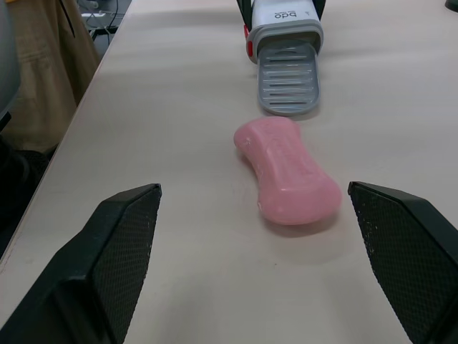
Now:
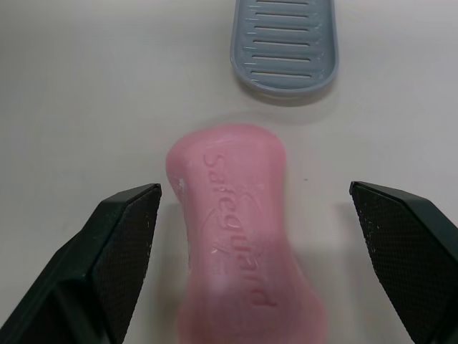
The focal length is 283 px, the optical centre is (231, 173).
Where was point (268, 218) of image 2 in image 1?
[299, 145]
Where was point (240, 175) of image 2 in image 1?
[280, 130]
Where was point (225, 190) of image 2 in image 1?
[274, 136]
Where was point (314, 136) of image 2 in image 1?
[312, 130]
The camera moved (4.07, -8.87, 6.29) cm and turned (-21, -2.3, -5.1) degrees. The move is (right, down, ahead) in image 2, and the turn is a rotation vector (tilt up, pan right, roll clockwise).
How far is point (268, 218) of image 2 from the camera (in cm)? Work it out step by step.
In image 1: (299, 145)
Lens distortion: small
With the camera's turn undone = (299, 145) rotated by (21, 2.3, 5.1) degrees = (327, 38)
Parallax in y = 38 - 218 = -180 px
Pixels from centre = 38 - 173 = -135 px
Depth = (focal length · move down - pixels from centre · move ahead) / parallax = (283 · (-8.87) - (-135) · 6.29) / (-180) = (-2510.21 - (-849.15)) / (-180) = -1661.06 / (-180) = 9.2 cm
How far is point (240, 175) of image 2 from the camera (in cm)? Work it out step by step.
In image 1: (280, 130)
Lens distortion: small
With the camera's turn undone = (280, 130) rotated by (21, 2.3, 5.1) degrees = (309, 17)
Parallax in y = 17 - 175 = -158 px
Pixels from centre = 17 - 173 = -156 px
Depth = (focal length · move down - pixels from centre · move ahead) / parallax = (283 · (-8.87) - (-156) · 6.29) / (-158) = (-2510.21 - (-981.24)) / (-158) = -1528.97 / (-158) = 9.7 cm
